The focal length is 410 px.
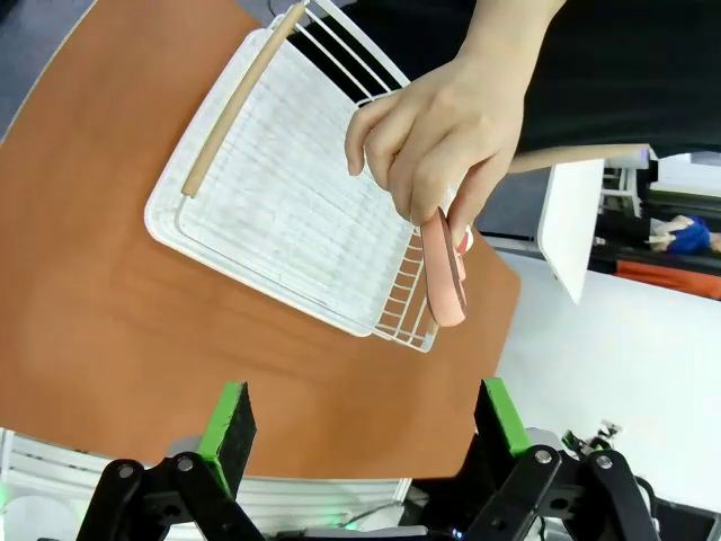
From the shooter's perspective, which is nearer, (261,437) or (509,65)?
(509,65)

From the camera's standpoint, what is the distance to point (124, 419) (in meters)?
0.41

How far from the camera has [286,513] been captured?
0.73 metres

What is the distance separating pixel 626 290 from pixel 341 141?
1604mm

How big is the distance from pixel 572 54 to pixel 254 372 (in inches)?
25.31

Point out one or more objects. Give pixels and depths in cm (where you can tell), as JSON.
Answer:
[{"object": "table", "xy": [101, 304], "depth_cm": 39.0}, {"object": "rack", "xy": [282, 203], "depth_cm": 54.3}, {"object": "held utensil", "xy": [443, 276]}]

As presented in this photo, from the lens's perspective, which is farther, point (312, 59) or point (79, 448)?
point (312, 59)

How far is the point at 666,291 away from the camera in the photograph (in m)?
1.48

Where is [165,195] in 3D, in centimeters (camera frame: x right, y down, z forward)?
(-22.1, -9.2, 42.2)

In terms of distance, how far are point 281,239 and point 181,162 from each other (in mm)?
174

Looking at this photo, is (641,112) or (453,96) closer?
(453,96)

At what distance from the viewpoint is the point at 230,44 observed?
44.9 cm

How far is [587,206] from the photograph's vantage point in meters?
1.49

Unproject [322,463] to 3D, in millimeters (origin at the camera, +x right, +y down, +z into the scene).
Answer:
(-64, 325, 659)

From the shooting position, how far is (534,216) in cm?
315.0

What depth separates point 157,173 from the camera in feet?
1.37

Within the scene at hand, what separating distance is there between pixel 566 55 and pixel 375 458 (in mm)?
782

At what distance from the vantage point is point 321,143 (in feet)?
1.88
